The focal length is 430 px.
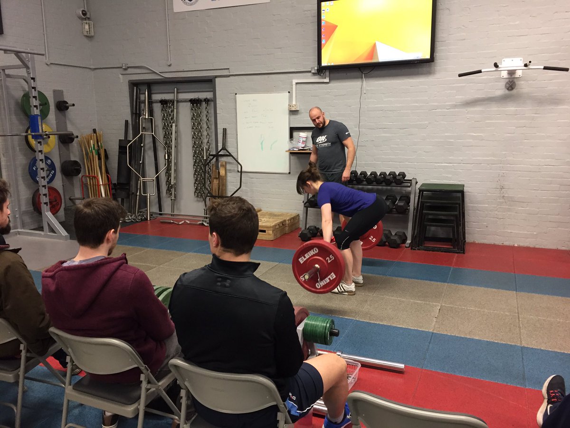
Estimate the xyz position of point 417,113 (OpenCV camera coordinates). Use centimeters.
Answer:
(158, -119, 518)

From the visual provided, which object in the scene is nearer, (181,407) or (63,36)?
(181,407)

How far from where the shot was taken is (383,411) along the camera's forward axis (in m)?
1.19

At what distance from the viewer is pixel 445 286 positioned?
151 inches

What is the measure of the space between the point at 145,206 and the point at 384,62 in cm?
433

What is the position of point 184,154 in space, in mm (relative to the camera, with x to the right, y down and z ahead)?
(-1567, -922, 6773)

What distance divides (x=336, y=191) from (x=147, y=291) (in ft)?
6.72

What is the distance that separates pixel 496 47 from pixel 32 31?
6016 millimetres

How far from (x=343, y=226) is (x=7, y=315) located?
2877 millimetres

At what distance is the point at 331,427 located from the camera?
1850 mm

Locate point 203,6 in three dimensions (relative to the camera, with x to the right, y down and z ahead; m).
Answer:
(-1.15, -2.90, 6.09)

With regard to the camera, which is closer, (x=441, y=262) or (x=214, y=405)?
(x=214, y=405)

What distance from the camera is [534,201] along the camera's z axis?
485 centimetres

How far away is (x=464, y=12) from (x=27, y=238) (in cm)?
599

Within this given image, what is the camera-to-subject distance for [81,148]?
691 centimetres

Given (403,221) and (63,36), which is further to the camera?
(63,36)

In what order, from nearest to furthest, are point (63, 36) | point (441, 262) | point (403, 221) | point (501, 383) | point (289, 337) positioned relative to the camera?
1. point (289, 337)
2. point (501, 383)
3. point (441, 262)
4. point (403, 221)
5. point (63, 36)

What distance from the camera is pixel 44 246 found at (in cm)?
530

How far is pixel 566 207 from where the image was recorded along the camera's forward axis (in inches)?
186

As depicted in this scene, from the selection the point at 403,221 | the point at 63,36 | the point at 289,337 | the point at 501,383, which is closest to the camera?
the point at 289,337

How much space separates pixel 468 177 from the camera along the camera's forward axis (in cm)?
507

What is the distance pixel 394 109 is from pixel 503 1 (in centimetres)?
154

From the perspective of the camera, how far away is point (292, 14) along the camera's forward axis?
5598 millimetres
